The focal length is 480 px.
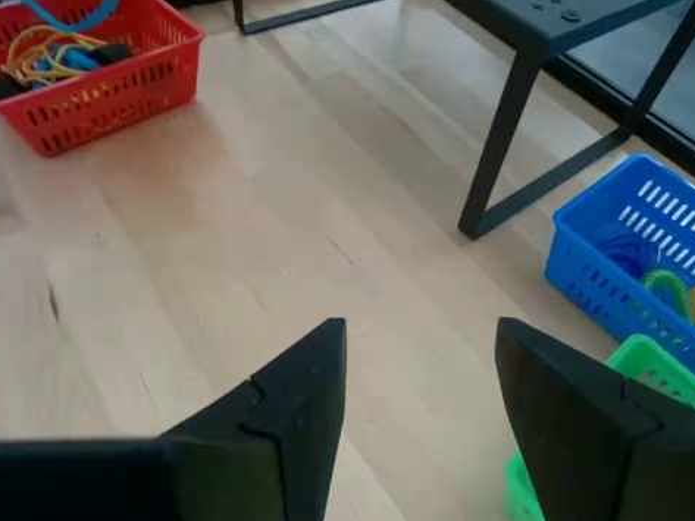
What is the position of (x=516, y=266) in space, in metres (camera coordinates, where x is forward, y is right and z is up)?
(0.329, 0.120, -0.004)

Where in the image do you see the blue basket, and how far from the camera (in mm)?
(692, 283), 322 mm

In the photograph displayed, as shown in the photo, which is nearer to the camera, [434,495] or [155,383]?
[434,495]

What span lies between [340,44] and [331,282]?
0.940 feet

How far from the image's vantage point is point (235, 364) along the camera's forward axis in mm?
274

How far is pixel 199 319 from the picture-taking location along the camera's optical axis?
0.290 m

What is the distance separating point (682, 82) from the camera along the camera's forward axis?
2067 millimetres

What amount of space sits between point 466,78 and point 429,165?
140 millimetres

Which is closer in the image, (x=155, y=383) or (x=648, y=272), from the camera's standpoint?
(x=155, y=383)

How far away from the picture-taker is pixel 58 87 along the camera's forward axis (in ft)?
1.044

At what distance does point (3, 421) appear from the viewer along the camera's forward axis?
24.9 centimetres

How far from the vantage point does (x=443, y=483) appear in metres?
0.242

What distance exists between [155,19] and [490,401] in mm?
394

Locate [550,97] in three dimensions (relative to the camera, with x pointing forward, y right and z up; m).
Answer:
(0.456, 0.201, 0.161)

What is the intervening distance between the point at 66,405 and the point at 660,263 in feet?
1.282

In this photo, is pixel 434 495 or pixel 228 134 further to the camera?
pixel 228 134

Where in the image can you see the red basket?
(77, 63)

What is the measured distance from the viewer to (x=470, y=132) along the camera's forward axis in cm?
41.4

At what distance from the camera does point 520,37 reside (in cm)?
22.8
